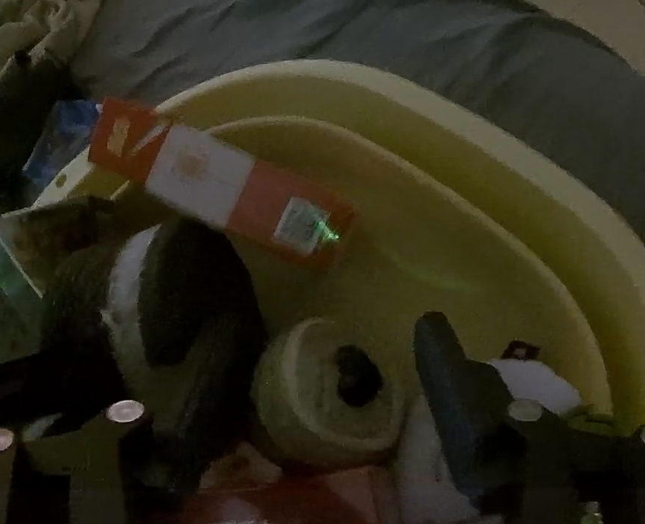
If I drew a straight line from the spot at <602, 290> to the spot at <247, 28>, how long would it be in centimeters?
approx. 28.9cm
Ranking the spot at <573, 240> and the spot at <546, 41> by distance from the camera, which comes out farther?
the spot at <546, 41>
Check which of the spot at <108, 29> and the spot at <446, 77> is farther from the camera.
the spot at <108, 29>
How far does the spot at <108, 29> sit from the spot at <138, 38> in centimeters?
approx. 5.7cm
Judging by depth only, is the spot at <138, 38> nearer to the viewer than the spot at <602, 290>?
no
Give me the range from the camera to the spot at <247, 28>. Give it in centimeters.
approx. 30.4cm
